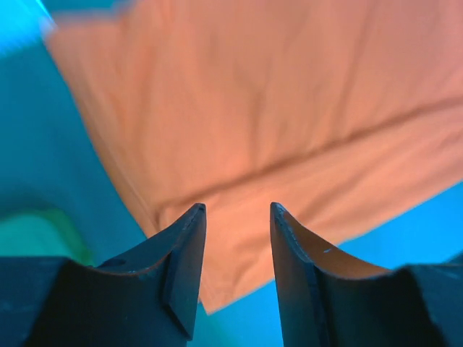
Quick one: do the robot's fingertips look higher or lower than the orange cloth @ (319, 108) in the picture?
The robot's fingertips are lower in the picture.
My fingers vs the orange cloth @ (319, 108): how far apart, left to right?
About 0.086 m to the right.
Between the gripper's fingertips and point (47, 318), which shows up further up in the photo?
The gripper's fingertips are further up in the photo.
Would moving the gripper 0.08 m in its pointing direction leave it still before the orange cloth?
yes
